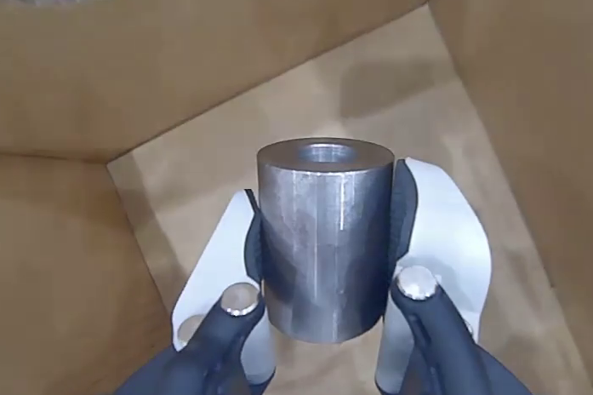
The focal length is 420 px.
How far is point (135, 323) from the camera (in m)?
0.223
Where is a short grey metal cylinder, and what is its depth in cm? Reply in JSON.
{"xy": [324, 192], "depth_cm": 10.2}
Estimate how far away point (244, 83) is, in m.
0.227
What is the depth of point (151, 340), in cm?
22.8
